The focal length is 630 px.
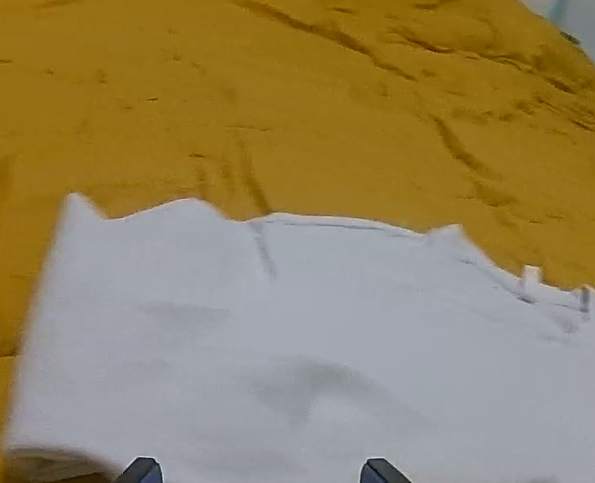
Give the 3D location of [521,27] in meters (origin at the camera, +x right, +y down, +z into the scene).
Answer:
(0.555, -0.544, 1.423)

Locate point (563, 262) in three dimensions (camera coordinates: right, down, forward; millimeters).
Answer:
(276, 16, 609)

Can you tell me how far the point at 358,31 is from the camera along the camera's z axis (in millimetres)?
1141

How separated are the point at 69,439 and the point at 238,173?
0.313 m

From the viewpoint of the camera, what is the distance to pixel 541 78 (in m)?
1.409

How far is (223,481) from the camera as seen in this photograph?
0.223 meters

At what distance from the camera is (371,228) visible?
49.1cm

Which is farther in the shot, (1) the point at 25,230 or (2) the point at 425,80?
(2) the point at 425,80

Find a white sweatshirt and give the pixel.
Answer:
(341, 368)

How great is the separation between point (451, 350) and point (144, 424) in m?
0.243

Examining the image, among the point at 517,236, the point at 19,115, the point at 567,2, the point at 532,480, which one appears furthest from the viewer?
the point at 567,2

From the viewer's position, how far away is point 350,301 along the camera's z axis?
40.6cm

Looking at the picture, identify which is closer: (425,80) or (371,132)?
(371,132)

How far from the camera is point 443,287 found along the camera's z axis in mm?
469

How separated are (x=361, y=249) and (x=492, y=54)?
41.12 inches

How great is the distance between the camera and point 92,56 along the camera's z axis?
0.590 meters

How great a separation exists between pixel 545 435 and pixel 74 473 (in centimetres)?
29.6

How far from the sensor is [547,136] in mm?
1016
